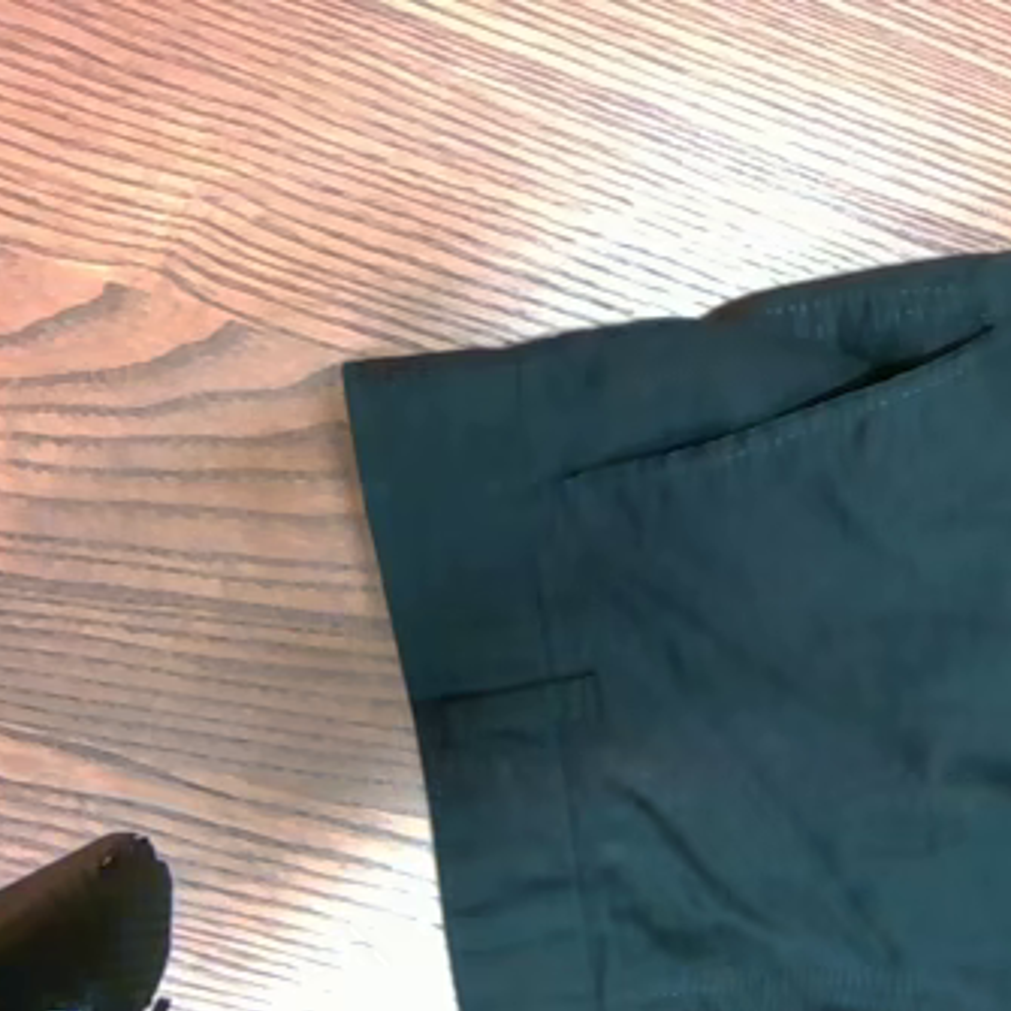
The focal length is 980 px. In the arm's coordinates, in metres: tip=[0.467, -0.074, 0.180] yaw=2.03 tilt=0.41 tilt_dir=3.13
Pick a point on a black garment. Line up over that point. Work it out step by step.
Black garment: pixel (952, 577)
Going straight down, the gripper lands at: (510, 608)
Gap right in the picture ≈ 0.132 m
Gap up in the picture ≈ 0.007 m
Picture right, in the arm's axes = (cos(yaw), sin(yaw)) = (cos(2.03), sin(2.03)) = (-0.443, 0.896)
Picture up, in the arm's axes = (-sin(yaw), cos(yaw)) = (-0.896, -0.443)
Move = gap right × picture right + gap up × picture up = 0.132 × (-0.443, 0.896) + 0.007 × (-0.896, -0.443) = (-0.065, 0.115) m
New position = tip + move = (0.467, -0.074) + (-0.065, 0.115) = (0.402, 0.041) m
Distance to move = √((-0.065)² + 0.115²) = 0.132 m
Lined up before the move (within 0.02 m)? 0.132 ≥ 0.02, so no
